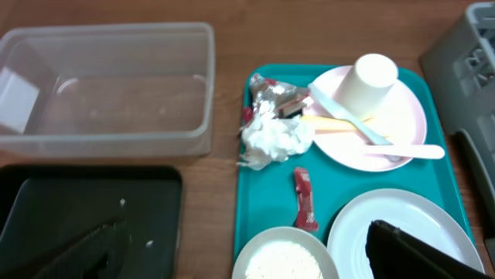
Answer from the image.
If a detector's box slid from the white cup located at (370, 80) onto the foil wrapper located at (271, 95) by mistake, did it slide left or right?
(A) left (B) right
(A) left
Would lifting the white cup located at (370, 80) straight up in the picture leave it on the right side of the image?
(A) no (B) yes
(B) yes
